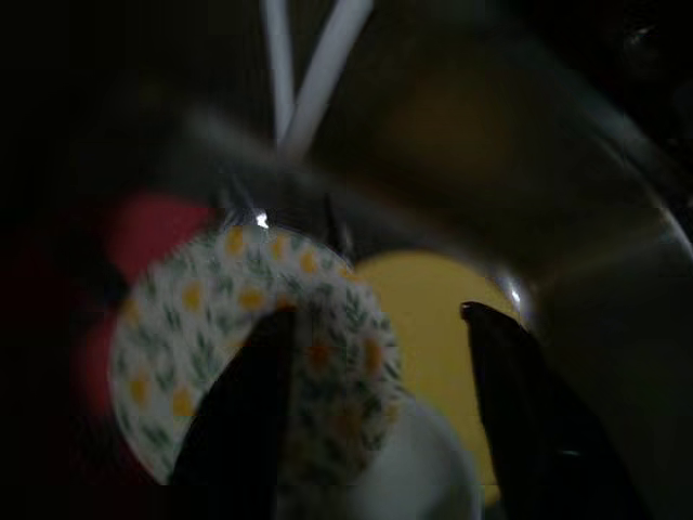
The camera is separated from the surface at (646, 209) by 37.3 cm.
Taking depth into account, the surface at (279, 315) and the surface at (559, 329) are 40.3 cm apart.
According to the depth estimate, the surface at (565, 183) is 37.4 cm from the camera.
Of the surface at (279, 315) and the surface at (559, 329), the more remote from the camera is the surface at (559, 329).
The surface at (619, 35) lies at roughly 34.4 cm from the camera.
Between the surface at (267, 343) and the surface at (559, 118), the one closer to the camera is the surface at (267, 343).
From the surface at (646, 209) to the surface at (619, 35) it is 14.5 cm.
